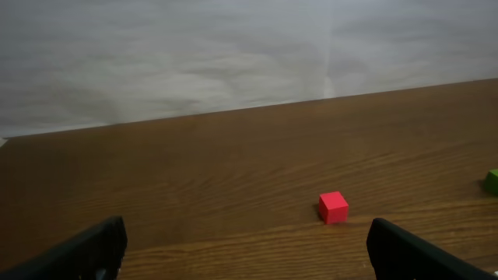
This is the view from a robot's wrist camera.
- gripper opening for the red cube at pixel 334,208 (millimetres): 34
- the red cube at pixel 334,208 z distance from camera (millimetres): 301
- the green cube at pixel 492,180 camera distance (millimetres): 328
